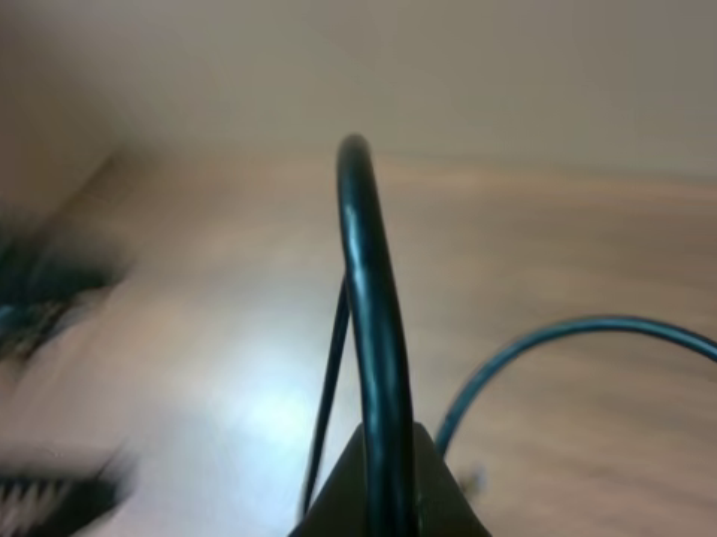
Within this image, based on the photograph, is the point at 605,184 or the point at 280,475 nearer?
the point at 280,475

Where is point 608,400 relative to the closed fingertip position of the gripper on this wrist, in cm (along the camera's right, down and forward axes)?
(20.8, 7.9, 30.5)

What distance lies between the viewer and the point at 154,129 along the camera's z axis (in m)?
0.81

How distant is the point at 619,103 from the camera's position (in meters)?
0.47

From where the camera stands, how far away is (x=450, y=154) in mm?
610

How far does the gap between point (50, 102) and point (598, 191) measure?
0.84 m

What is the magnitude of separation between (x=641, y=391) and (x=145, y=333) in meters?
0.55

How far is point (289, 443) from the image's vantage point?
46.4 centimetres

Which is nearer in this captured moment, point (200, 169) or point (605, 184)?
point (605, 184)

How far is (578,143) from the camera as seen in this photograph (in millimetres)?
525

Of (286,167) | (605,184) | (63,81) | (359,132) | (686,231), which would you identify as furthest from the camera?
(63,81)

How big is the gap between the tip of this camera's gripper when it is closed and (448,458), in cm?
35.0

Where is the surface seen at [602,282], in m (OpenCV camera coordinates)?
(0.245, 0.014, 0.469)

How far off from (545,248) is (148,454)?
465 mm

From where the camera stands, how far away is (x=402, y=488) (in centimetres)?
6.6

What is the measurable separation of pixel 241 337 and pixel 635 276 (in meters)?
0.43

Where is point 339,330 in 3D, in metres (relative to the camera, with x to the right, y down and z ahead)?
(-0.019, 0.066, 0.521)

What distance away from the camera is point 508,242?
20.99 inches

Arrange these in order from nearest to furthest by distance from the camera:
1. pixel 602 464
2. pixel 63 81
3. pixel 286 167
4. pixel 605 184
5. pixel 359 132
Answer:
pixel 602 464, pixel 605 184, pixel 359 132, pixel 286 167, pixel 63 81

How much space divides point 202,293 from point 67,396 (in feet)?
0.61

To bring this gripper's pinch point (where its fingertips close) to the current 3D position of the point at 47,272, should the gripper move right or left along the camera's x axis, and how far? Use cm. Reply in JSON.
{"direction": "left", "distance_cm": 8.3}

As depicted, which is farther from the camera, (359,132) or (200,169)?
(200,169)

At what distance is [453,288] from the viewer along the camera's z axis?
0.52 meters

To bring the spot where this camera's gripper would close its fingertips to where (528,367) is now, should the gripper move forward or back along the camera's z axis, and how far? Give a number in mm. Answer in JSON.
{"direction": "forward", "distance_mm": 344}

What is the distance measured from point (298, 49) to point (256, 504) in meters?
0.49

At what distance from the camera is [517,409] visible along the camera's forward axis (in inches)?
16.49

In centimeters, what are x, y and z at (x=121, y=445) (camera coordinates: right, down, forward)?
(-24.5, 18.4, 51.9)
